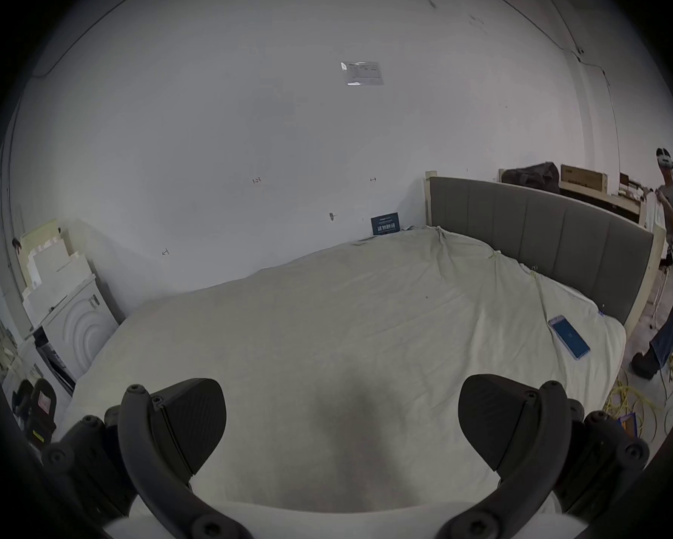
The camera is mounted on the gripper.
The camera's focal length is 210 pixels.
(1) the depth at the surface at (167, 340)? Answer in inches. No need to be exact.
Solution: 25 in
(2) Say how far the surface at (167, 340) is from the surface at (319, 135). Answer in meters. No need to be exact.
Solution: 1.16 m
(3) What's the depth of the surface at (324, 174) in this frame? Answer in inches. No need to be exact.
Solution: 41 in
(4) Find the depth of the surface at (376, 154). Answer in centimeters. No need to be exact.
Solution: 106 cm
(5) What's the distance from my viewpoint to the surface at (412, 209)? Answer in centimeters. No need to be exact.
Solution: 123 cm
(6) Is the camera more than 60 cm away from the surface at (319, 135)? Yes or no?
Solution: yes
